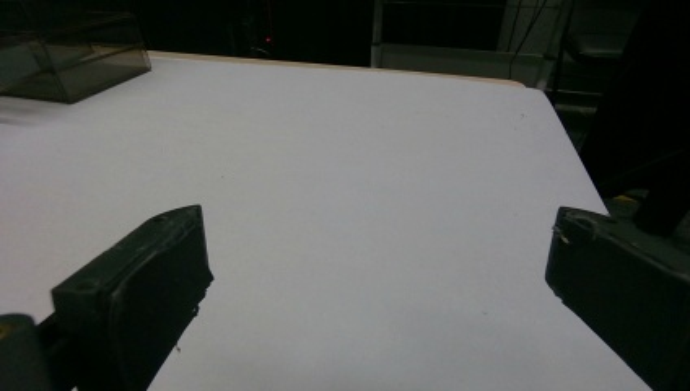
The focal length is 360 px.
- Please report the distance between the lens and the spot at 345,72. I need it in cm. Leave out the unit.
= 46.4
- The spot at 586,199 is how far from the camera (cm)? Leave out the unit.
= 23.5
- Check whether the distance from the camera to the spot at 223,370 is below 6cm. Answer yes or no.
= No
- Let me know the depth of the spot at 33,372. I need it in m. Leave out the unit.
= 0.047
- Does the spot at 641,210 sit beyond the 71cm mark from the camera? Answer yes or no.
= Yes
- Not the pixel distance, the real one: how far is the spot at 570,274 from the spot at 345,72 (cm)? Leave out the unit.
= 42.5
